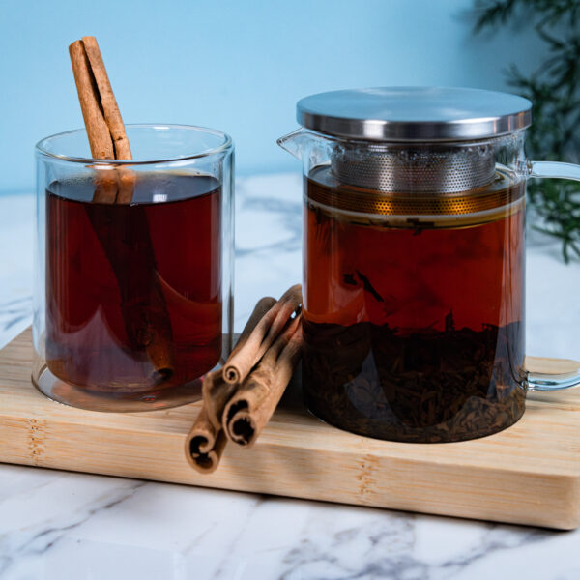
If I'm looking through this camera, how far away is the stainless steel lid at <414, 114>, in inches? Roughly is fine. Looking through the camera, the stainless steel lid at <414, 114> is about 19 in away.
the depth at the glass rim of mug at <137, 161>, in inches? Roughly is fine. Looking through the camera, the glass rim of mug at <137, 161> is about 21 in away.
